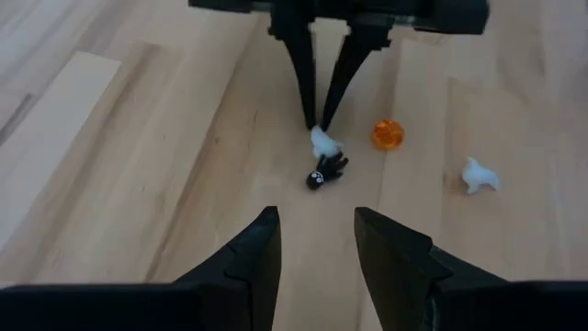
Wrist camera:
(1) Told to pick the object farther left in the photo, which should the robot choose: the white ghost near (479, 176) or the black spider?
A. the black spider
B. the white ghost
Solution: A.
(2) With sorted(objs, key=lambda o: o.x), would the white ghost appear before or after a detection at the image's centre column?
A. after
B. before
Solution: A.
